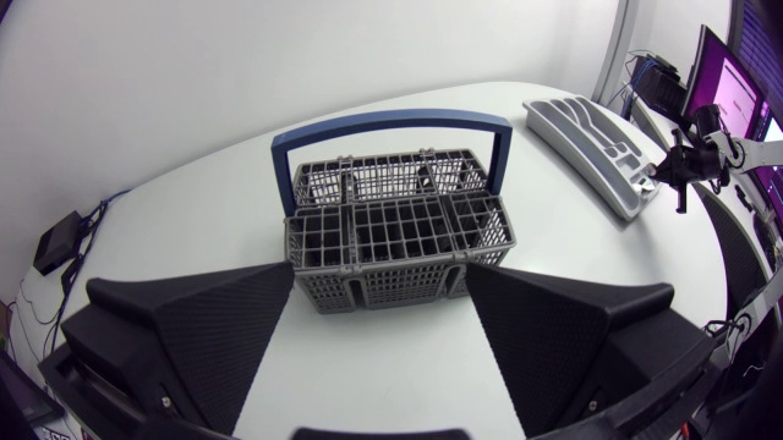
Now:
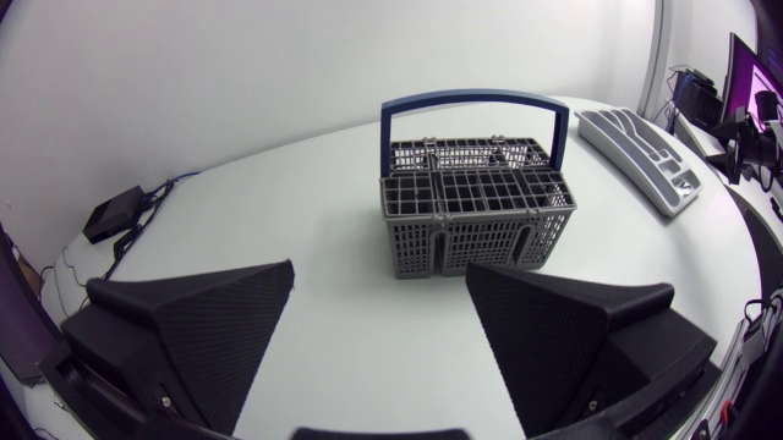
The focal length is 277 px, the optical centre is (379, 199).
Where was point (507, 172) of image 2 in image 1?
[432, 202]
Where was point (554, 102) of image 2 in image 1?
[493, 120]
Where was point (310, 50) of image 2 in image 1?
[226, 51]
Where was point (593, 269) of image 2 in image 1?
hidden
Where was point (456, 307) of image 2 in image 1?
[384, 343]
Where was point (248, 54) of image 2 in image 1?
[163, 62]
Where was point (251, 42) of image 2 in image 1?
[165, 48]
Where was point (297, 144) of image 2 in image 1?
[221, 153]
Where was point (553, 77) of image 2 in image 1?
[500, 62]
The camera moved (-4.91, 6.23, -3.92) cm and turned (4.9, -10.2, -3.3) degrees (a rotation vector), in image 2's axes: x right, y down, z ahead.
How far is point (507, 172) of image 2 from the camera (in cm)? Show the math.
Same point in image 1: (432, 202)
Lens distortion: too large to triangulate
Estimated depth ≈ 30.3 cm
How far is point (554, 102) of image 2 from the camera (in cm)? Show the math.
Same point in image 1: (493, 120)
Lens distortion: too large to triangulate
Estimated depth ≈ 24.3 cm
